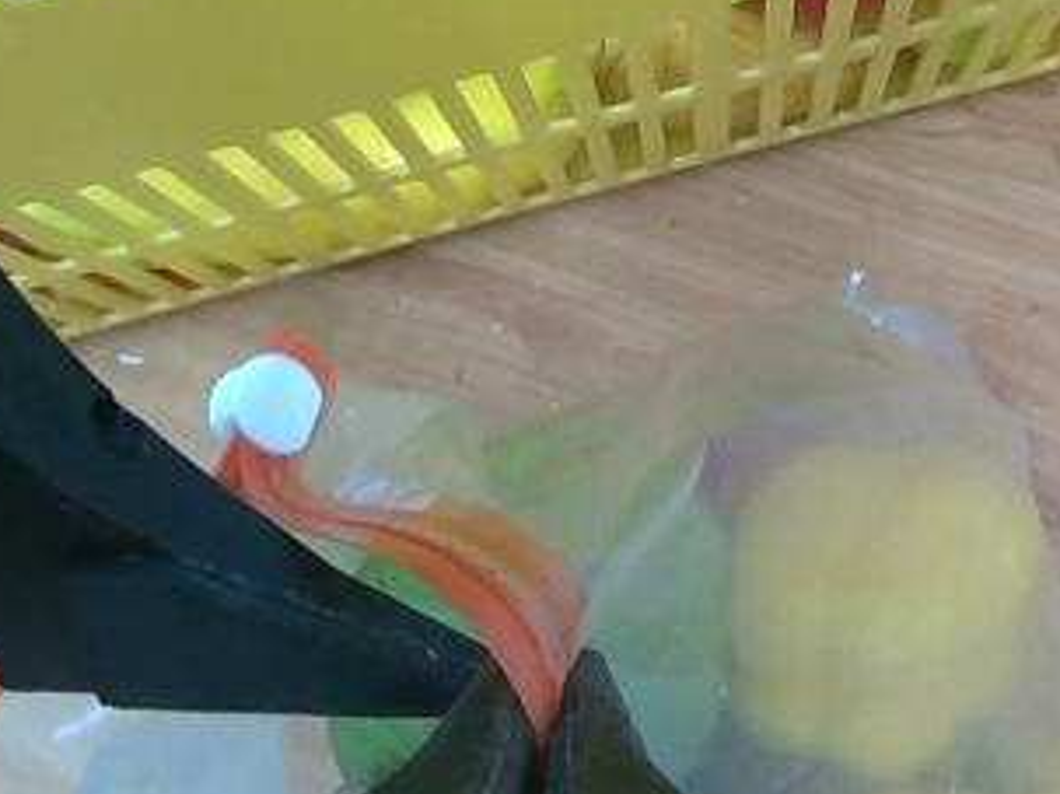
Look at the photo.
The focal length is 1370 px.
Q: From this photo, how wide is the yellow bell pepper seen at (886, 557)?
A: Roughly 0.071 meters.
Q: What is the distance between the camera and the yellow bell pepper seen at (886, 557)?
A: Roughly 0.324 meters.
